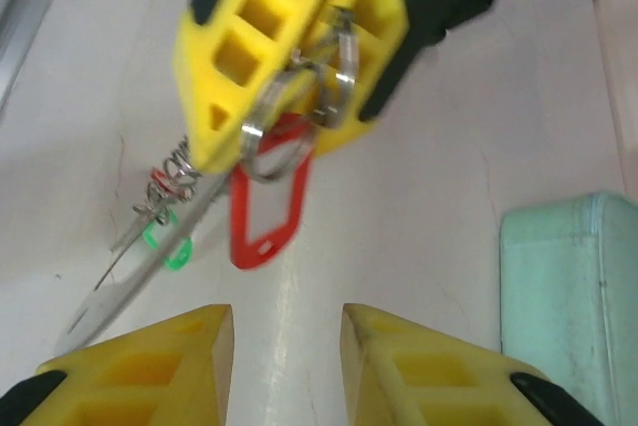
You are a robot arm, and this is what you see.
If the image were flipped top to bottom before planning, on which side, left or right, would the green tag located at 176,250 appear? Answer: left
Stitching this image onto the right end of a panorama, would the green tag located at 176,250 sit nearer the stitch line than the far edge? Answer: yes
